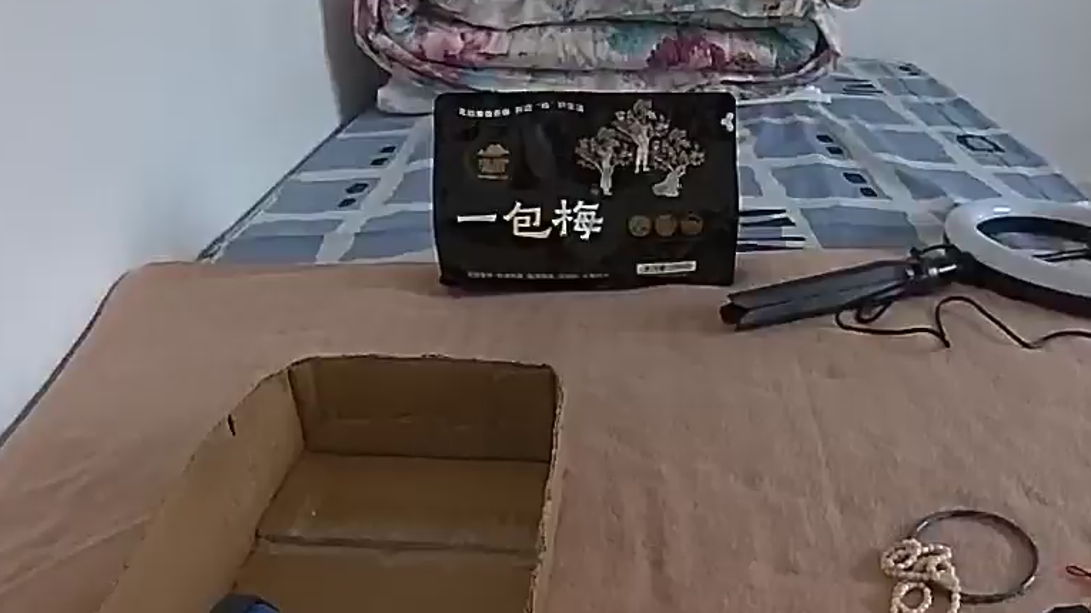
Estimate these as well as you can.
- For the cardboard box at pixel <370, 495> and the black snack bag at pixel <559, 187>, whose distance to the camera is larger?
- The black snack bag
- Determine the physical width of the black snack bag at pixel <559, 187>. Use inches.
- About 5.8 in
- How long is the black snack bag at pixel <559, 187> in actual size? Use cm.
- About 23.4 cm
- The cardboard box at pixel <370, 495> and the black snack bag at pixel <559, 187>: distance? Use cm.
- About 30.4 cm
